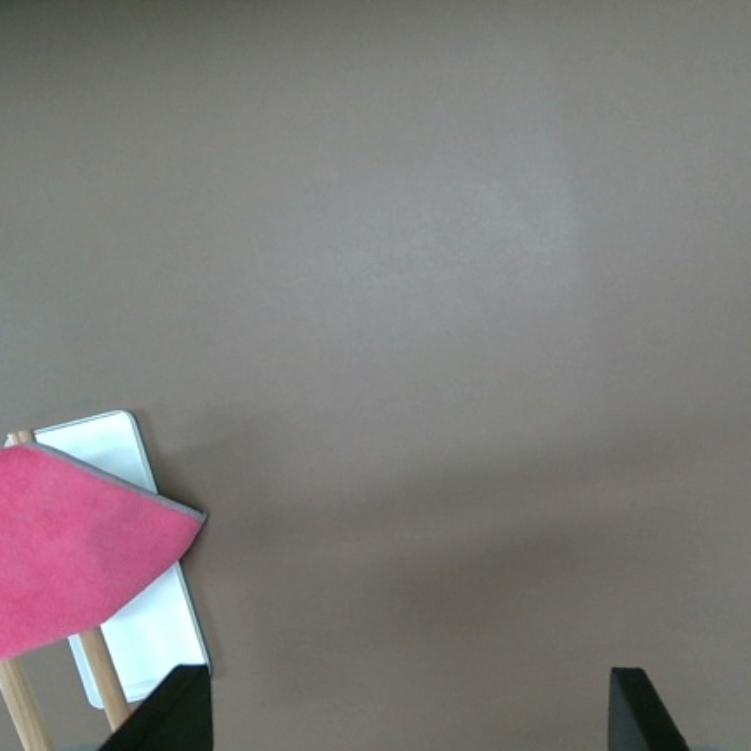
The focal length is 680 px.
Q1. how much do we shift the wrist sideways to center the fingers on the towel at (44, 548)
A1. Maybe 10.4 in left.

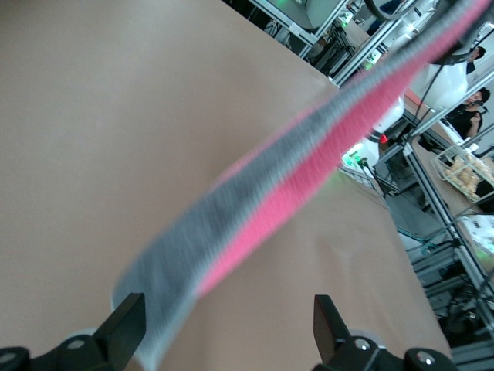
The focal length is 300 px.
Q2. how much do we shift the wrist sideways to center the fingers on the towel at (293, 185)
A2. Maybe 1.6 in right.

